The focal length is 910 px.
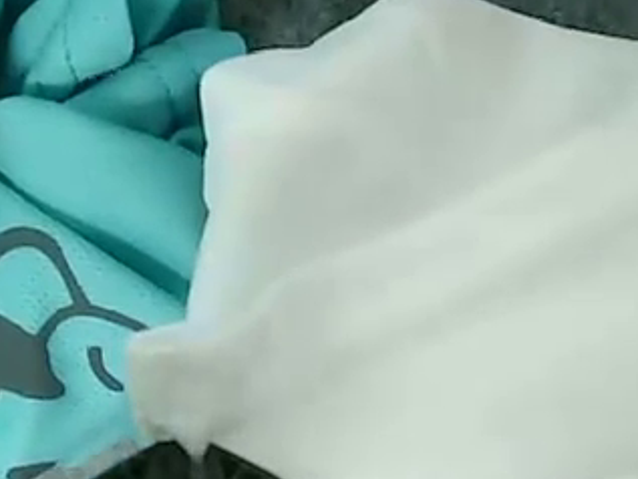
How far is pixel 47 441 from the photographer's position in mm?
169

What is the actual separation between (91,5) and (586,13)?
4.20 inches

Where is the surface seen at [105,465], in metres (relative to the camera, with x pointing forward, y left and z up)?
(0.219, 0.053, -0.056)

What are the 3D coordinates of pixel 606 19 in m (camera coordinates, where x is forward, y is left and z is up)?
(0.203, -0.061, 0.046)

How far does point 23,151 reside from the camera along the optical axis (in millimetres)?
156

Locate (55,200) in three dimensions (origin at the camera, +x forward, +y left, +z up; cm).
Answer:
(15.7, 4.6, 0.7)

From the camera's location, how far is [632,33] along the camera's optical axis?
0.669 feet

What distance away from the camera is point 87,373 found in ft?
0.536

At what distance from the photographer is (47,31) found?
0.160 metres

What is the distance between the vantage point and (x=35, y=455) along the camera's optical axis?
6.67 inches

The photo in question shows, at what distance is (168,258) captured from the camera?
159 millimetres

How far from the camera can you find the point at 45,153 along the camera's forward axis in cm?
15.6

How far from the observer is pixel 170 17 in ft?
0.564
